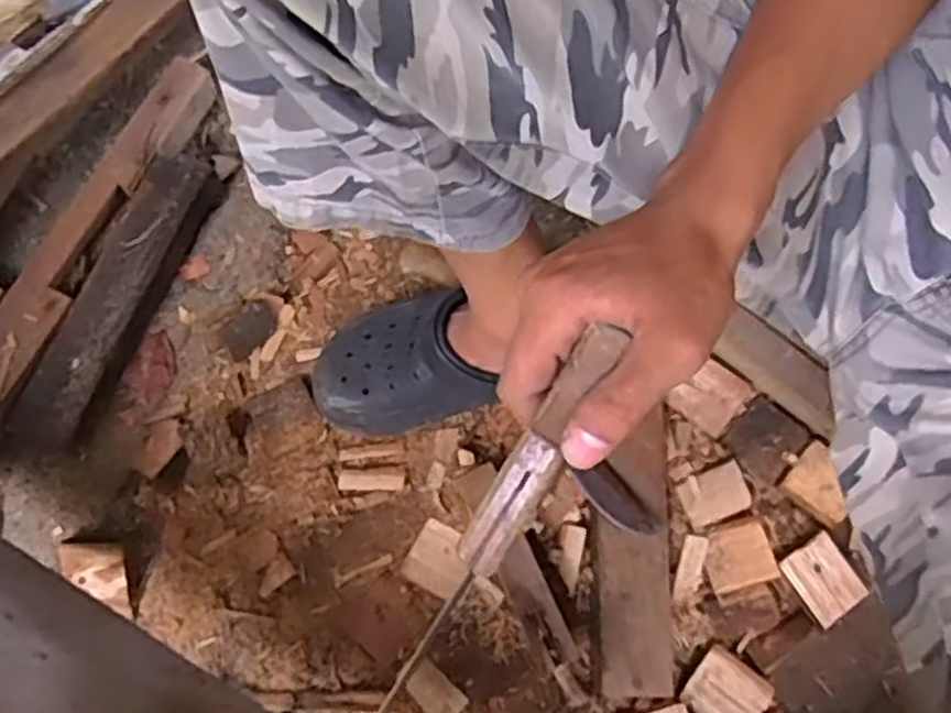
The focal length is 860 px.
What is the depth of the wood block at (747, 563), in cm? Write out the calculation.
Edges: (705, 569), (771, 547)
Actual size ≈ 6.3 cm
Size in pixels = √((771 - 705)² + (569 - 547)²) = 70 px
Depth = focal length × actual size / size in pixels = 860 × 6.3 / 70 = 77.4 cm
